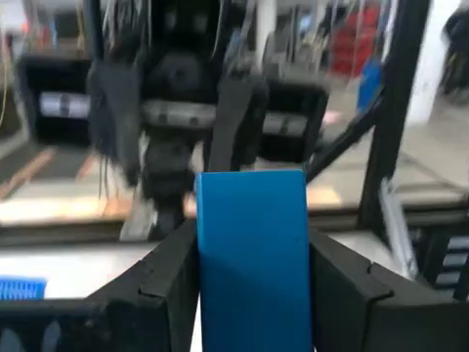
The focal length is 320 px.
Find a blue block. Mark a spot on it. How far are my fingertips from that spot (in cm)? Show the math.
Where the fingertips would meet: at (248, 234), depth ≈ 11.0 cm
Blue block: at (252, 256), depth ≈ 8.3 cm
Ahead = object depth − fingertip depth = 8.3 − 11.0 = -2.7 cm
Right of the fingertips ≈ -0.1 cm
Down from the fingertips ≈ 0.1 cm
Distance = √(ahead² + right² + down²) = √((-2.7)² + (-0.1)² + 0.1²) = 2.7 cm
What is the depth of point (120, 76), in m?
0.171
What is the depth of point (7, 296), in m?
0.401
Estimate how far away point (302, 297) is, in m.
0.082
